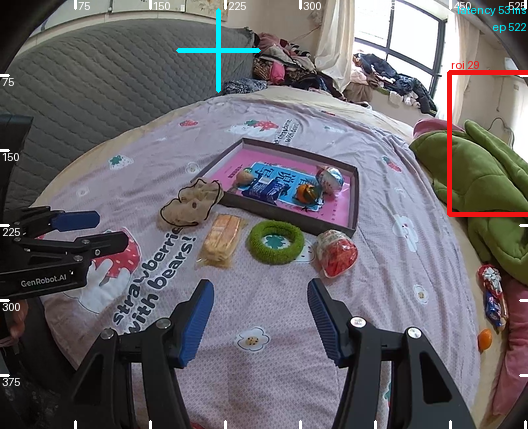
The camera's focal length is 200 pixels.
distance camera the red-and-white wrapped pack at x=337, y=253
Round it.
0.24 metres
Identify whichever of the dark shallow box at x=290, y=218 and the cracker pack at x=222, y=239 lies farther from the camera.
the dark shallow box
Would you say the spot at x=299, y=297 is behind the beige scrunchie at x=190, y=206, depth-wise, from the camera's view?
no
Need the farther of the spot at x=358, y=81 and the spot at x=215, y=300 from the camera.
the spot at x=358, y=81
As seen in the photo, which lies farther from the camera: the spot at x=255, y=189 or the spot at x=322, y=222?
the spot at x=255, y=189
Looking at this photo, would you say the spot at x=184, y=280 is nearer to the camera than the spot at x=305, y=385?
no
